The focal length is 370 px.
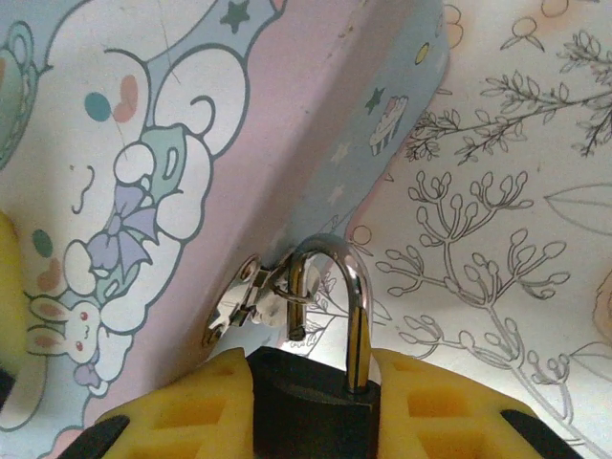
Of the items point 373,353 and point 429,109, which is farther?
point 429,109

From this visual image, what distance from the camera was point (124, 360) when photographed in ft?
0.26

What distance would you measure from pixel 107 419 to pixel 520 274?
0.366 ft

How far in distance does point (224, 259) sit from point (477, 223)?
0.08 meters

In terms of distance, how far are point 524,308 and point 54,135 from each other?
0.440 ft

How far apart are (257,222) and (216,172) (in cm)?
1.2

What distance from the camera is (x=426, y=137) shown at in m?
0.12

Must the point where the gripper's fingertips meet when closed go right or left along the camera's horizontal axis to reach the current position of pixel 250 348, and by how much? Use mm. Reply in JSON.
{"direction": "left", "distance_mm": 18}

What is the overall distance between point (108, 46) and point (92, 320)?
0.194ft

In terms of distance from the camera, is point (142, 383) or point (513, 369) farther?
point (513, 369)

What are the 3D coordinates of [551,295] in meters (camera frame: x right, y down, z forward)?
(0.072, 0.019, 0.109)

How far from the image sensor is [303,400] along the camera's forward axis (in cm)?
7.1

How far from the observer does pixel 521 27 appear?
112mm

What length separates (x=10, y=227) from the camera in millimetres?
85

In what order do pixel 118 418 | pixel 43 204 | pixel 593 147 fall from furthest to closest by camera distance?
pixel 593 147, pixel 43 204, pixel 118 418

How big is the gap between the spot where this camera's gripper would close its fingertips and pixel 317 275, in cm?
3.7

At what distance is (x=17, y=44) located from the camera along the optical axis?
0.282 feet

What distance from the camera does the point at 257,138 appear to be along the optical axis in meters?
0.07

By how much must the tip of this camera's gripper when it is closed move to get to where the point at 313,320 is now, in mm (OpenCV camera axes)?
(0, -2, 45)

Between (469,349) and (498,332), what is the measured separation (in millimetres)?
10

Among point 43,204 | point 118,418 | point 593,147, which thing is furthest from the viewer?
point 593,147

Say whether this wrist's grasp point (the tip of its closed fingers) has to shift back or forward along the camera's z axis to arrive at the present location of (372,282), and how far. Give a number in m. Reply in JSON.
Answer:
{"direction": "forward", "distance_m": 0.037}

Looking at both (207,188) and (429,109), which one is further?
(429,109)

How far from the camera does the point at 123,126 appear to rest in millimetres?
77

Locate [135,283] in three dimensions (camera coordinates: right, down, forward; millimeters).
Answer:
(-36, 11, 76)

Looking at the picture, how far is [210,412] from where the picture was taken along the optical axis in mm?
70

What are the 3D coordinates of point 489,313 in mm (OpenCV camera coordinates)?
(56, 26, 116)
